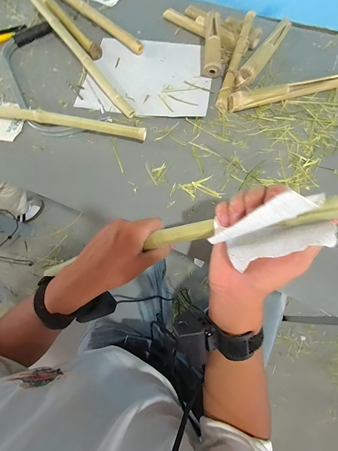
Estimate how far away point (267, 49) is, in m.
0.499
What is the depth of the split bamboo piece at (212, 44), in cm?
51.4
